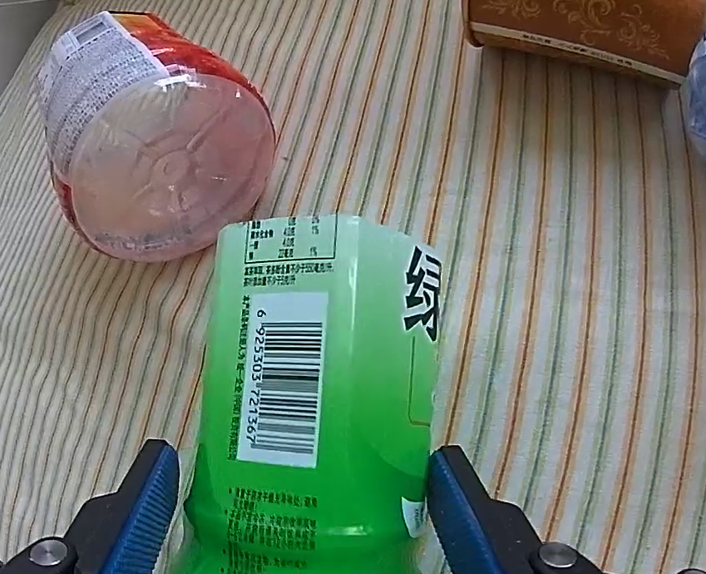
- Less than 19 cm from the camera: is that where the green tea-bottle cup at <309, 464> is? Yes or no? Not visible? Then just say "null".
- Yes
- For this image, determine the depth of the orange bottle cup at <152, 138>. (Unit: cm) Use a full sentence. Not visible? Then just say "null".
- The orange bottle cup at <152, 138> appears at a camera distance of 15.1 cm.
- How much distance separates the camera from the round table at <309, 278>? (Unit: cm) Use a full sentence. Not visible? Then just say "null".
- null
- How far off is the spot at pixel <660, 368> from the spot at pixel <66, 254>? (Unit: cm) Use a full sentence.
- A straight line from the spot at pixel <66, 254> to the spot at pixel <660, 368> would be 26.4 cm long.
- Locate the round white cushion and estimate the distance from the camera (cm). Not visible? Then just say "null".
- null
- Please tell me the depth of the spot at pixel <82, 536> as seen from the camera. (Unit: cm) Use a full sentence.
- Seen from the camera, the spot at pixel <82, 536> lies at a depth of 7.4 cm.
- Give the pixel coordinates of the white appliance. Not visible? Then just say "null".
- null
